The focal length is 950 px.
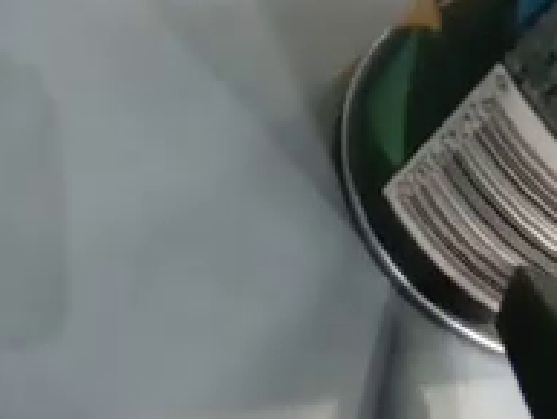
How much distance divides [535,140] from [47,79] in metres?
0.076

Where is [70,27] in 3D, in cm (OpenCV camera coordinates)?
(-3.5, -3.0, 16.0)

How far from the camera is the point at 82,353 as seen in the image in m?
0.138

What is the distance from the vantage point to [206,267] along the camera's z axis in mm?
149

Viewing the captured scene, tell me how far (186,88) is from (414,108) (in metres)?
0.039

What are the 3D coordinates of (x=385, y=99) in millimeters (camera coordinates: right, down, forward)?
(14, -16, 150)

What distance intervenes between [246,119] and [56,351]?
0.050 meters

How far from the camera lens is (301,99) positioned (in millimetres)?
166

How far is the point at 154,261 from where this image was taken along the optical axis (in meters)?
0.147

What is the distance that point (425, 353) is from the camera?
153 mm

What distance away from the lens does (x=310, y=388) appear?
0.145 m

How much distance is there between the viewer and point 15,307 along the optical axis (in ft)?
0.455

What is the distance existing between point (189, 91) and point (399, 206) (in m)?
0.040

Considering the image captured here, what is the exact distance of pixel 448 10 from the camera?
134 millimetres

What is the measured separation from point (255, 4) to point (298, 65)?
1.3 cm

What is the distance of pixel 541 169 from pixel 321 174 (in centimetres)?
4.3

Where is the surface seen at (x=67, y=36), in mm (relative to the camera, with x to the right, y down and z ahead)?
(-35, -29, 160)

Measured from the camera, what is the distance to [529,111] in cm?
12.2
